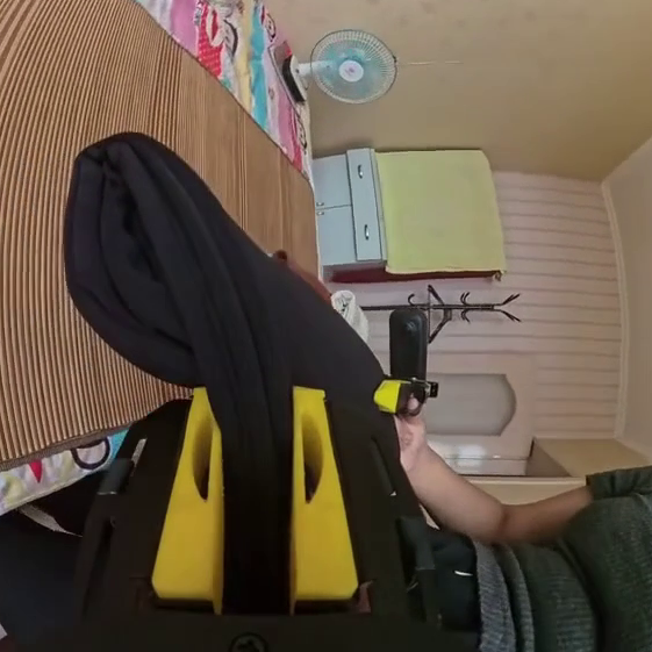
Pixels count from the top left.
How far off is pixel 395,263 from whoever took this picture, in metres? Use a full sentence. The distance between the lens and pixel 395,263 is 2.388 metres.
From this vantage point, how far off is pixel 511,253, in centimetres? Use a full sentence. Relative to the camera, pixel 511,253 sits at a depth of 241.9 centimetres.
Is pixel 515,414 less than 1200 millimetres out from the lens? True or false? false
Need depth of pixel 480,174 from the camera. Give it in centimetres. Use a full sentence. The range from the camera to pixel 480,174 is 223.5 centimetres.
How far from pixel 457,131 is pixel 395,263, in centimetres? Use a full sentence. The actual distance between pixel 395,263 and pixel 457,131 is close to 107.5 centimetres.
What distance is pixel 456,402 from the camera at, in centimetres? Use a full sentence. The depth of pixel 456,402 is 262.9 centimetres.
